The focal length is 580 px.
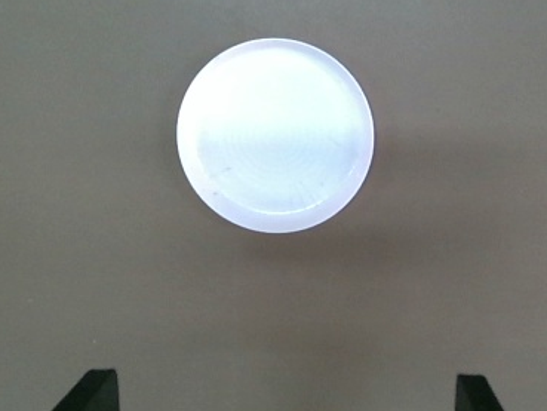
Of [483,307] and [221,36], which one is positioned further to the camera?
[483,307]

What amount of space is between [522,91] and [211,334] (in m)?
0.401

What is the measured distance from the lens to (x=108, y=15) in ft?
1.768

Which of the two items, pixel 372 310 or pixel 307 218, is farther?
pixel 372 310

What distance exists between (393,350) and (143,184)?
0.311m

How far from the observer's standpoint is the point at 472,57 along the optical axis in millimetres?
519

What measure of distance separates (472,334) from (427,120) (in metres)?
0.234

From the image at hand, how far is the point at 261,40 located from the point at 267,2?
1.50 inches

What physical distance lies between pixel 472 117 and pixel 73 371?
1.626 ft

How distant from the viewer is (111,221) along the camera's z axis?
595mm

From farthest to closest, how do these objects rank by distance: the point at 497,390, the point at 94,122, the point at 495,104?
the point at 497,390 → the point at 94,122 → the point at 495,104

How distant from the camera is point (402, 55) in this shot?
20.63 inches

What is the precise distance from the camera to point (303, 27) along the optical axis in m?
0.526

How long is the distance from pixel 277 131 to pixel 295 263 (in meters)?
0.138

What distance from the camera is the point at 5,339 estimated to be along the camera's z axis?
643 mm

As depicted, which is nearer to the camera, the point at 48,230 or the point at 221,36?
the point at 221,36

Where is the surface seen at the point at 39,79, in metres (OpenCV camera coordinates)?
(-0.221, -0.120, 0.561)

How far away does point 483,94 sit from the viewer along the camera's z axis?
1.728 feet

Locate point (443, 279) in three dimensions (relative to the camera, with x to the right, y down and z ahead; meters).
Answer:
(0.176, 0.076, 0.581)

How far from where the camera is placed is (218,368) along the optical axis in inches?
24.89

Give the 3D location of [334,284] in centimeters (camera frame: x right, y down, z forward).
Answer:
(6.4, 8.1, 59.3)

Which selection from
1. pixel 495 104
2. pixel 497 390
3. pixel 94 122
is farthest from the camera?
pixel 497 390

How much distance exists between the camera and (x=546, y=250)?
56.3 cm
